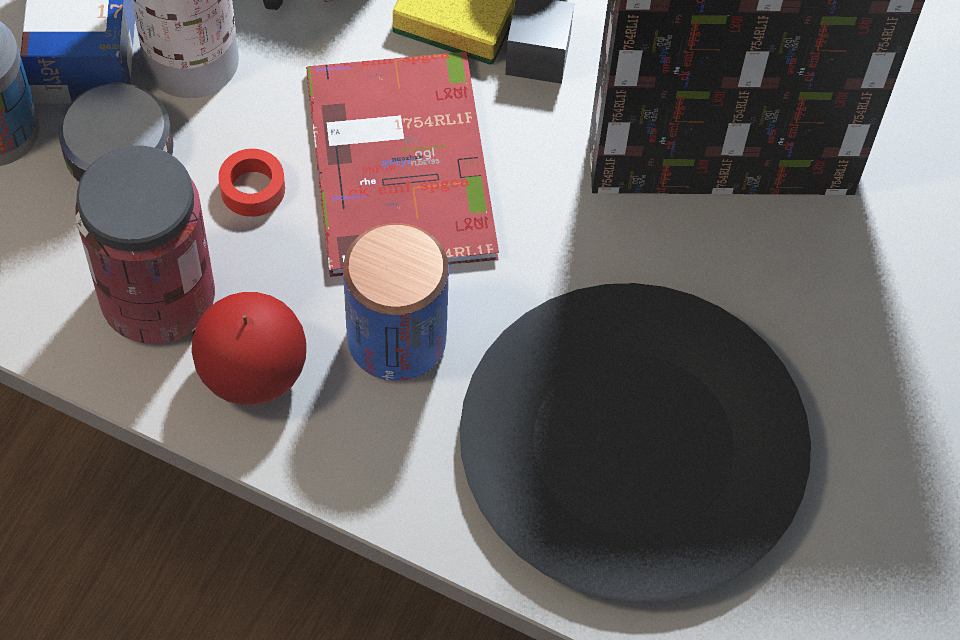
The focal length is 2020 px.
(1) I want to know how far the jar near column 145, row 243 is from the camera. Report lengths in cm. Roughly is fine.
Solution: 137 centimetres.
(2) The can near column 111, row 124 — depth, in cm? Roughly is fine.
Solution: 155 centimetres.
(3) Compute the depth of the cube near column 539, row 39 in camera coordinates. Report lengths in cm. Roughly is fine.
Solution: 158 centimetres.
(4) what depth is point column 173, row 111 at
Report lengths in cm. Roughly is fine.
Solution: 160 centimetres.
